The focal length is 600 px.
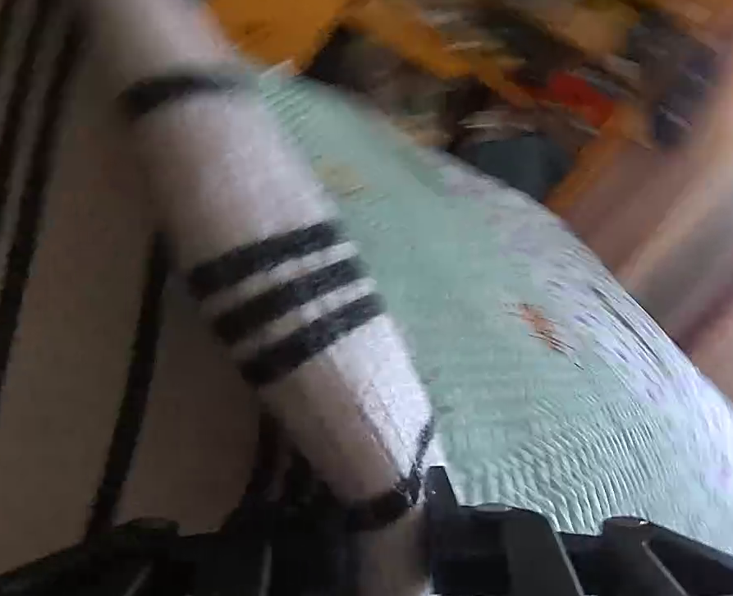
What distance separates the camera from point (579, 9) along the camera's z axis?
2.208m

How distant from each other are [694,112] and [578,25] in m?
0.581

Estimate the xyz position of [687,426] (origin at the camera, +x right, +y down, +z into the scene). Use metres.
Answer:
(0.571, 0.224, 0.972)

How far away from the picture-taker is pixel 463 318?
0.662 m

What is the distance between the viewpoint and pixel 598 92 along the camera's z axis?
214.8cm

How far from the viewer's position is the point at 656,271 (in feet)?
7.226

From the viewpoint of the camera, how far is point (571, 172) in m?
2.243

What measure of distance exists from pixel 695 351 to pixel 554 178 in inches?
34.39

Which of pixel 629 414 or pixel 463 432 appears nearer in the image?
pixel 463 432

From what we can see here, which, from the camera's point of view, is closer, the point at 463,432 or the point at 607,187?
the point at 463,432

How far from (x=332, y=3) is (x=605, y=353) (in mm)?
1201

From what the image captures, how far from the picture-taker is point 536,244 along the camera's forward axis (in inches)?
49.62

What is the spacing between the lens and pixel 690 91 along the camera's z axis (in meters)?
2.032

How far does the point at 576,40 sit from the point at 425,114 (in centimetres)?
69.2

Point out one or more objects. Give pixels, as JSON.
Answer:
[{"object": "sweater", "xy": [276, 283]}]

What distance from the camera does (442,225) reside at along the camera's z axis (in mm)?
905

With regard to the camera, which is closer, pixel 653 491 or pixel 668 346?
pixel 653 491

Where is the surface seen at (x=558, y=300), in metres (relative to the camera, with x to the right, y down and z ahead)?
(0.329, 0.002, 1.023)
